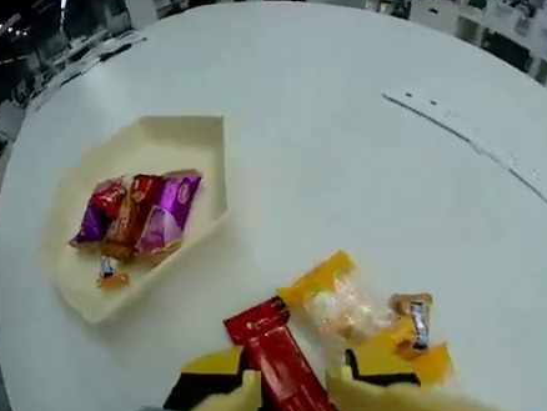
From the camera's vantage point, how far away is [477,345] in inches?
4.41

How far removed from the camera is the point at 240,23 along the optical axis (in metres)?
0.65

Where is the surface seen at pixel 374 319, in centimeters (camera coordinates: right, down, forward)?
(5.3, 6.0, 12.4)

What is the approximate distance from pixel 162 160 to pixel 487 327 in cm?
31.2

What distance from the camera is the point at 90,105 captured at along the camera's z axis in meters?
0.44

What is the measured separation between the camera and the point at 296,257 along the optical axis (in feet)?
0.56

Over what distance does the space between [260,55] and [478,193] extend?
1.315 ft

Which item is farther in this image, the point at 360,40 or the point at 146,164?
the point at 360,40

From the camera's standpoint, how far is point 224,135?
0.21 metres

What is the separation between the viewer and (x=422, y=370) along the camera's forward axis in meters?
0.10

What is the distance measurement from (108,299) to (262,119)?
0.746 ft

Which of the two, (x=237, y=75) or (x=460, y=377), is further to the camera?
(x=237, y=75)

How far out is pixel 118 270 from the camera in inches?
6.55

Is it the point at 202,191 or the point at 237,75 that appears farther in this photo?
the point at 237,75

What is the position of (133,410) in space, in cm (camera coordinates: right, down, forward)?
(-9.8, 12.9, 11.4)

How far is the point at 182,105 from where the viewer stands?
0.33 metres

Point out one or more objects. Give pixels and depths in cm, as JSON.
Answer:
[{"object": "cream tray", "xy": [192, 134], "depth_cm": 24.3}, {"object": "small orange packet", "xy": [416, 331], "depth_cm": 11.9}, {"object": "round white table", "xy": [426, 165], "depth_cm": 21.0}, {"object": "long red snack packet", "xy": [286, 375], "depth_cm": 11.5}]

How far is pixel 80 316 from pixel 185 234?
12.0 cm
